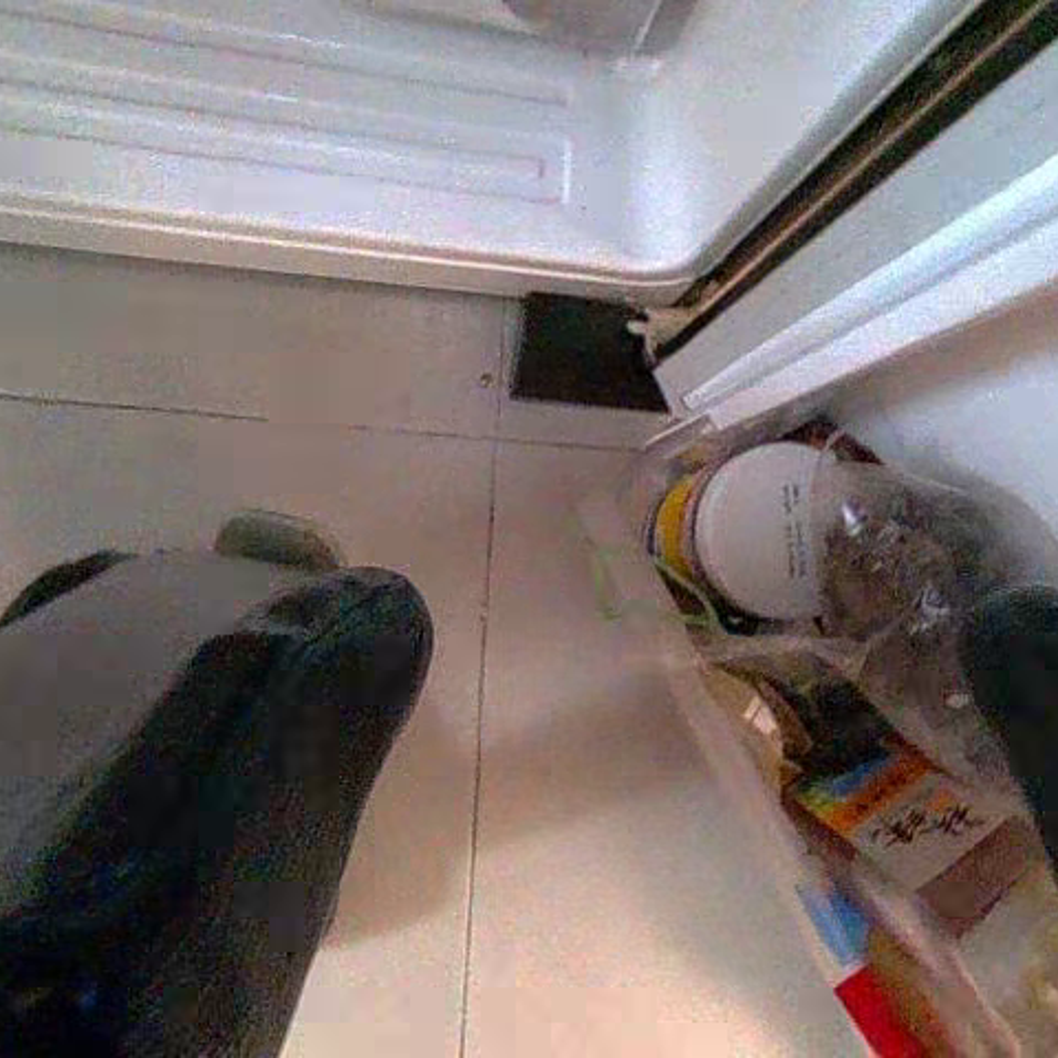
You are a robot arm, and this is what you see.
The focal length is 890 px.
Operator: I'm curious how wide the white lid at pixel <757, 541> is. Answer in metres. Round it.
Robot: ~0.05 m
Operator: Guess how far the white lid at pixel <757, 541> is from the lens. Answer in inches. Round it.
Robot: ~16 in
